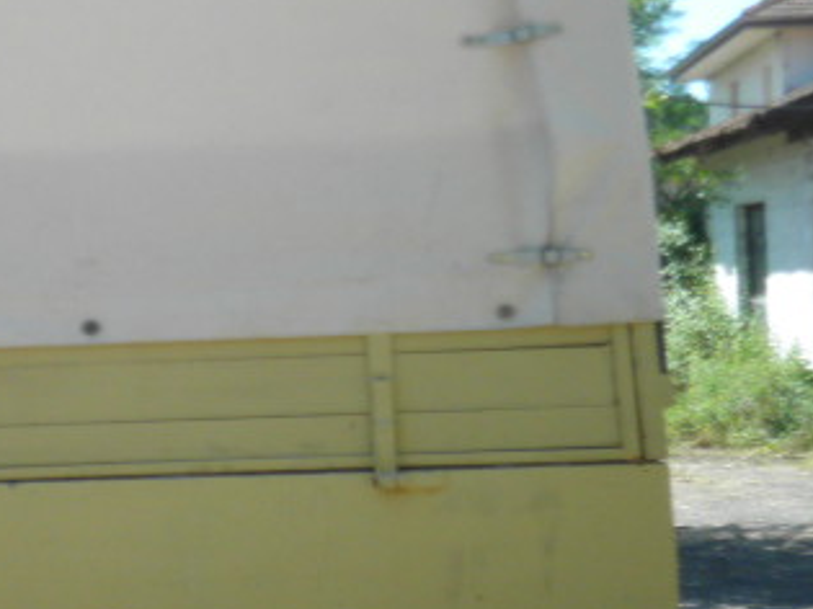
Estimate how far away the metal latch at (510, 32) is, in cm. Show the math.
Opposite edges: (458, 41), (562, 27)
Physical size ≈ 22.1 cm
Apparent size = √((562 - 458)² + (41 - 27)²) = 105 px
Focal length ≈ 2240 px
Distance from the camera = focal length × physical size / apparent size = 2240 × 22.1 / 105 = 471.5 cm
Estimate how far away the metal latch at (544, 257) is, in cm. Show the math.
Opposite edges: (488, 255), (589, 255)
Physical size ≈ 21.0 cm
Apparent size = 589 - 488 = 101 px
Distance from the camera = focal length × physical size / apparent size = 2240 × 21.0 / 101 = 465.7 cm
